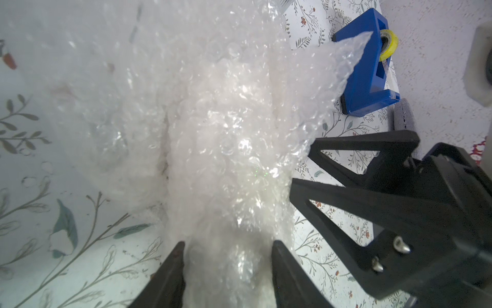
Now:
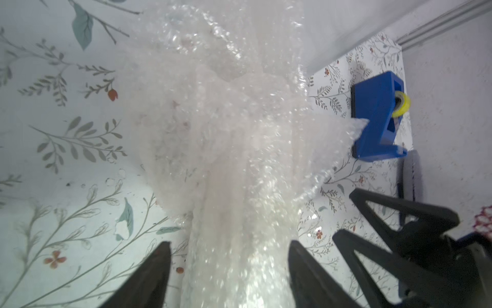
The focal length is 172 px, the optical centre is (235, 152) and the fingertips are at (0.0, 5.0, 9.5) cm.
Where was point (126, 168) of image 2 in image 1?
[53, 160]
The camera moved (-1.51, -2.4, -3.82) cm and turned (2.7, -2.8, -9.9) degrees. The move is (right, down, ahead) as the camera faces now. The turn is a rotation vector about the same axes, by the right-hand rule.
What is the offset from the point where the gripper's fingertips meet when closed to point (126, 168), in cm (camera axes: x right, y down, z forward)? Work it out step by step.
Same point in image 1: (53, 160)
Lens distortion: small
With the camera's turn undone = (53, 160) rotated by (-2.7, 2.8, 9.9) degrees = (71, 138)
Shift in x = 71 − 126 = -55 px
Pixels from centre = 71 − 235 = -164 px
Depth = (focal length × move right − pixels from centre × move ahead) ÷ shift = (172 × (-1.51) − (-164) × (-3.82)) ÷ (-55) = (-259.72 − 626.48) ÷ (-55) = -886.2 ÷ (-55) = 16.1 cm
Right of the camera = (x − centre x) × depth ÷ focal length = (126 − 235) × 16.1 ÷ 172 = -10.2 cm
Down from the camera = (y − centre y) × depth ÷ focal length = (168 − 152) × 16.1 ÷ 172 = 1.5 cm
Offset = (right, down, depth) − fingertips = (-10.2, 1.5, 16.1) − (0.0, 5.0, 9.5) = (-10.2, -3.5, 6.6) cm
Would closing now pinch that exact spot? no
